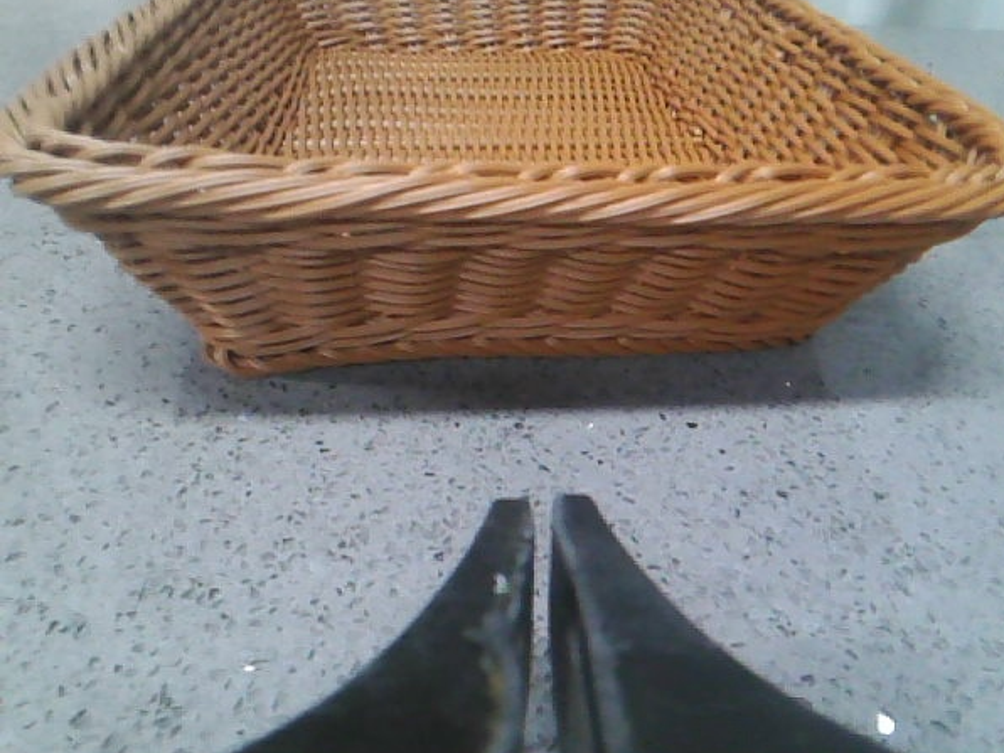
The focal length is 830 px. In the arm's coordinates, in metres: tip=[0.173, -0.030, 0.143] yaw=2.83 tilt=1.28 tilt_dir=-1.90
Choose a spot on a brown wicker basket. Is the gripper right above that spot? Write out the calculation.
Brown wicker basket: at (349, 176)
Spot straight below the gripper: (513, 744)
Error right in the picture ≈ -0.041 m
Error up in the picture ≈ 0.080 m
Picture right, in the arm's axes = (cos(yaw), sin(yaw)) = (cos(2.83), sin(2.83)) = (-0.952, 0.307)
Picture up, in the arm's axes = (-sin(yaw), cos(yaw)) = (-0.307, -0.952)
Move = error right × picture right + error up × picture up = -0.041 × (-0.952, 0.307) + 0.080 × (-0.307, -0.952) = (0.014, -0.089) m
New position = tip + move = (0.173, -0.030) + (0.014, -0.089) = (0.187, -0.119) m
Length of the move = √(0.014² + (-0.089)²) = 0.090 m
Lined up (within 0.02 m)? 0.090 ≥ 0.02, so no
